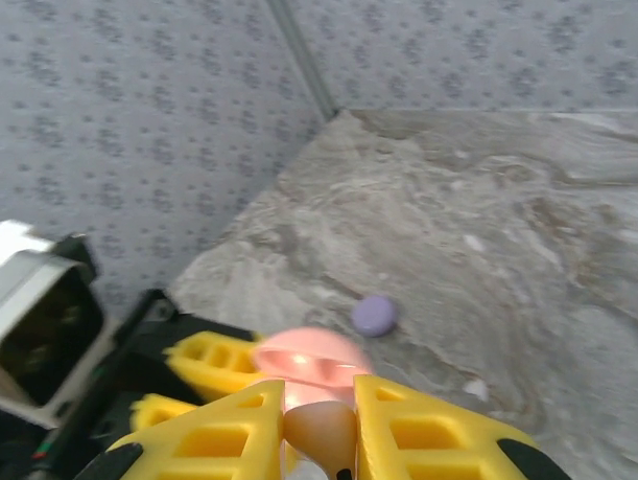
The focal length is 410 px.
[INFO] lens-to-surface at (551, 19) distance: 51.2 centimeters
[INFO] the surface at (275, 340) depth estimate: 15.8 centimeters
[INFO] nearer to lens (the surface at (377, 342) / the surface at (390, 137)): the surface at (377, 342)
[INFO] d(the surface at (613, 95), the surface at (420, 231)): 30.8 centimeters
